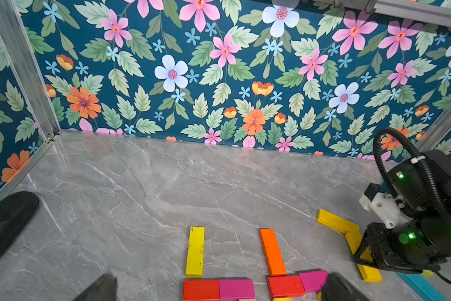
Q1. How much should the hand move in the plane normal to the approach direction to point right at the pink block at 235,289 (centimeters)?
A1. Aligning the claw with the pink block at 235,289 in the end effector's frame takes 1.9 centimeters to the right and 25.6 centimeters down.

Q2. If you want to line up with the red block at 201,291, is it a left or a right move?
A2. left

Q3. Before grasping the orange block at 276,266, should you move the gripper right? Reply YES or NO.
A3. YES

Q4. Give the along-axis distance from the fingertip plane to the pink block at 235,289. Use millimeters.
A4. That'd be 170 millimeters.

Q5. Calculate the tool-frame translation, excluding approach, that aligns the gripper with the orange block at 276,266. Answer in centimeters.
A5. Move the gripper 9.8 centimeters to the right and 25.8 centimeters down.

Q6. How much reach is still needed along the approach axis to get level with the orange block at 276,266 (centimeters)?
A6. Close to 21.4 centimeters.

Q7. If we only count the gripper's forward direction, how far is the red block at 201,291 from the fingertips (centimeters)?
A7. Roughly 16.0 centimeters.

